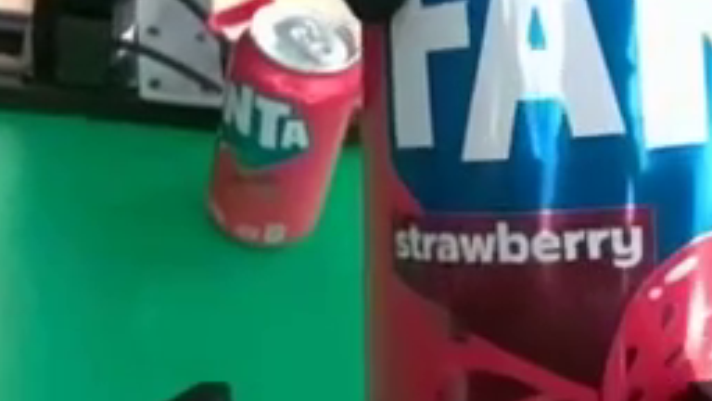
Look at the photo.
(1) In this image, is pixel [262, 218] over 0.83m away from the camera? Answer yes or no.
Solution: no
